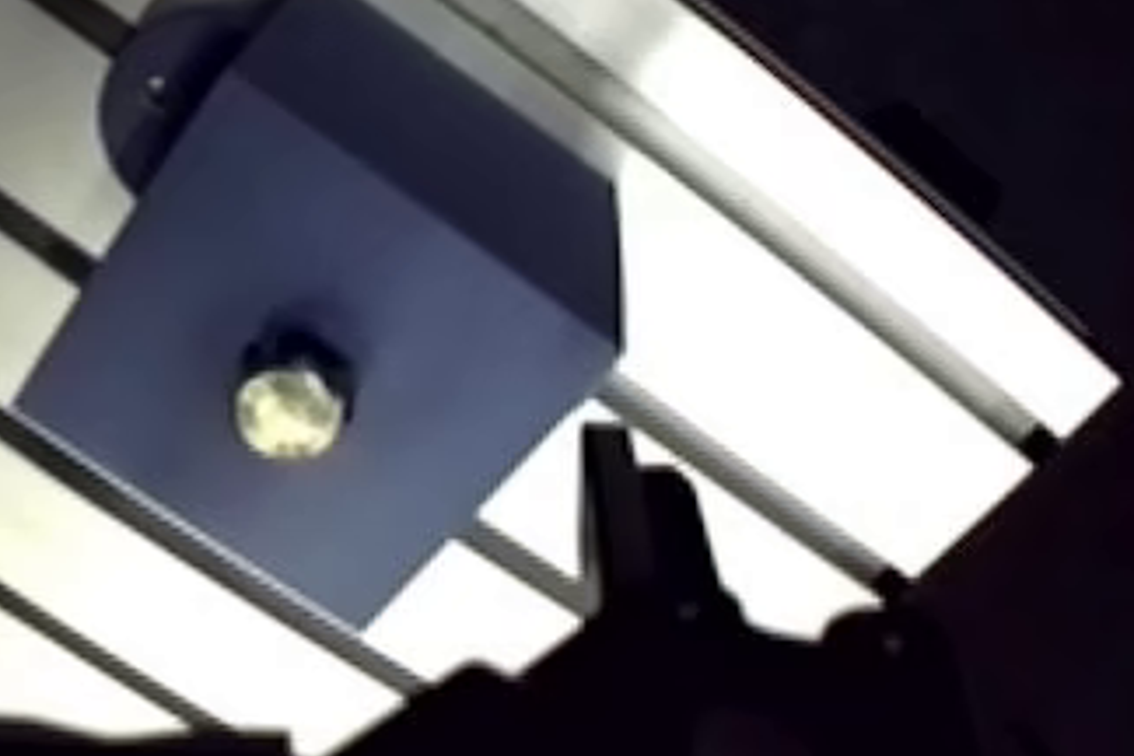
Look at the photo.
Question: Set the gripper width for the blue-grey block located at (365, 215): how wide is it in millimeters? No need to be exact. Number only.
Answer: 73

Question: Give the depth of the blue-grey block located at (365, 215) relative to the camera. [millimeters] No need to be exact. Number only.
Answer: 199

